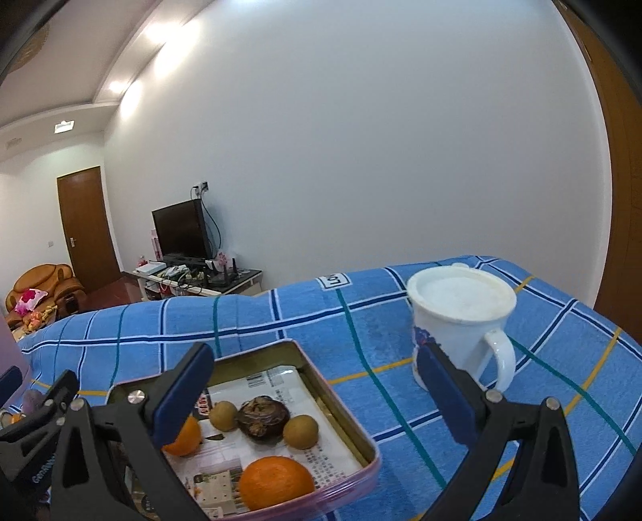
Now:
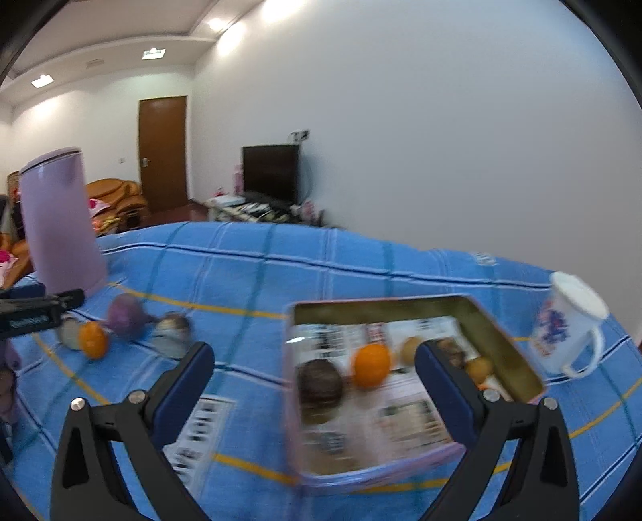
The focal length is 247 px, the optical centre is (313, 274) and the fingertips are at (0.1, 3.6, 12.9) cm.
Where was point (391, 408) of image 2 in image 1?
[201, 476]
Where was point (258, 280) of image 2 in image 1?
[116, 362]
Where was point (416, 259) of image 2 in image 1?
[245, 309]
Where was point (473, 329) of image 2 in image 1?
[309, 375]
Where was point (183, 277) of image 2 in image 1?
[71, 369]
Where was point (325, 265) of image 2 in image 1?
[161, 338]
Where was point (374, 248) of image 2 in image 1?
[204, 309]
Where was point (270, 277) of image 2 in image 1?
[123, 358]
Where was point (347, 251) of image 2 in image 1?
[180, 319]
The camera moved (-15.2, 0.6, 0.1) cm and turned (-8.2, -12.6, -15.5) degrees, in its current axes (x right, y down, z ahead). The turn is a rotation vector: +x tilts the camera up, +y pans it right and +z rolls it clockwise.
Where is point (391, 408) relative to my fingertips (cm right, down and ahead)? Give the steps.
In image 1: (201, 476)
Lens distortion: too large to triangulate
Estimated depth: about 16.6 cm
Right of the camera: about 6.1 cm
Down from the camera: about 10.6 cm
From the fingertips = (right, down, depth) - fingertips = (6.1, 10.6, 16.6) - (0.1, 3.6, 12.9) = (6.0, 7.0, 3.7) cm
Would the fingertips close on that exact spot? no
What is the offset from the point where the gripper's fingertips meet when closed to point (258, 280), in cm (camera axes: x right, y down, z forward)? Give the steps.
In image 1: (116, 362)
Lens distortion: too large to triangulate
Estimated depth: about 29.2 cm
Right of the camera: about -6.7 cm
Down from the camera: about 0.7 cm
From the fingertips = (right, down, depth) - fingertips = (-6.7, 0.7, 29.2) - (0.1, 3.6, 12.9) = (-6.8, -2.9, 16.3) cm
Would the fingertips close on that exact spot? no
